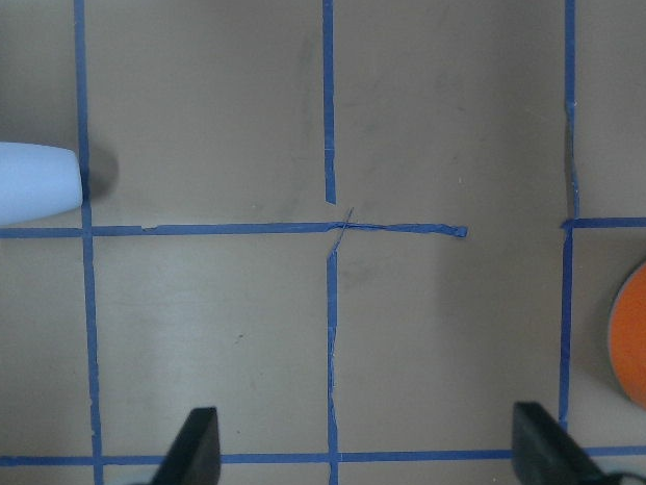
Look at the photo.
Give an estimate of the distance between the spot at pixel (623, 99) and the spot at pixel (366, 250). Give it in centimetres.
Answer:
29.5
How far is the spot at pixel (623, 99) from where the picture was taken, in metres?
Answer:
0.474
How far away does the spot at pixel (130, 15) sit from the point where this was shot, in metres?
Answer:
0.470
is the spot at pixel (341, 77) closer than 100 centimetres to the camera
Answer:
yes
